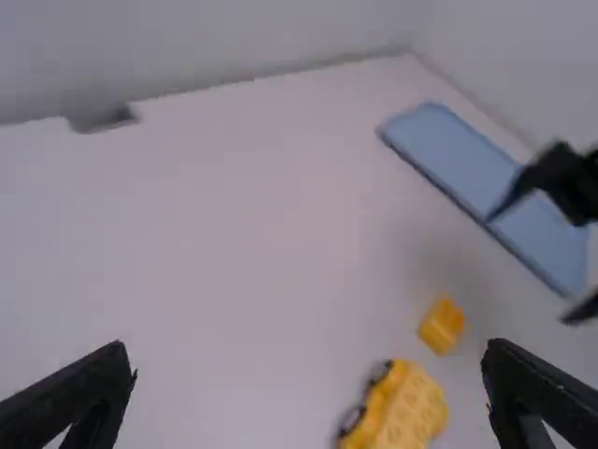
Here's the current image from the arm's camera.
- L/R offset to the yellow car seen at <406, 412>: 0.070 m to the right
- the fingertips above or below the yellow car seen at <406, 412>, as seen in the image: above
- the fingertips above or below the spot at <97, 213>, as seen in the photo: below
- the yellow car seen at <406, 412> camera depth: 0.255 m
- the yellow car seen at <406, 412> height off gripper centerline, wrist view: 0.155 m down
